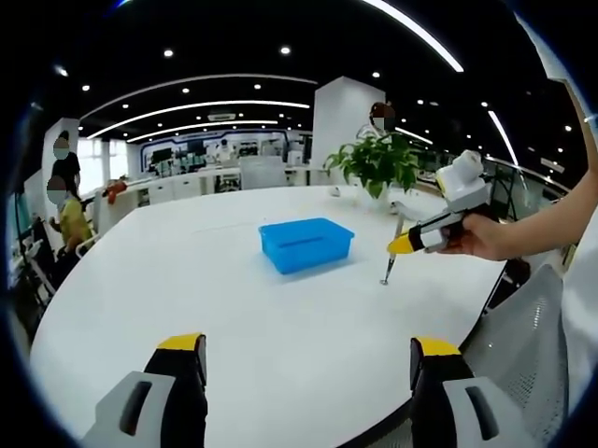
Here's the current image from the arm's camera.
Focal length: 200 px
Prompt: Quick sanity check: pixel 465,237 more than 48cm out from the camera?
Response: nope

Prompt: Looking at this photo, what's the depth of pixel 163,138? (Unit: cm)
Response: 396cm

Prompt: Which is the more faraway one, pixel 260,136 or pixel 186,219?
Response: pixel 260,136

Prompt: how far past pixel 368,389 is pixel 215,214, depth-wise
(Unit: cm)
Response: 51cm

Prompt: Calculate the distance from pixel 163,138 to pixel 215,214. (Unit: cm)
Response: 592cm

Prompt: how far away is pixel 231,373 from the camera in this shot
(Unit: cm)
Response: 17cm

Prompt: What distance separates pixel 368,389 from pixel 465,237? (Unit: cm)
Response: 25cm

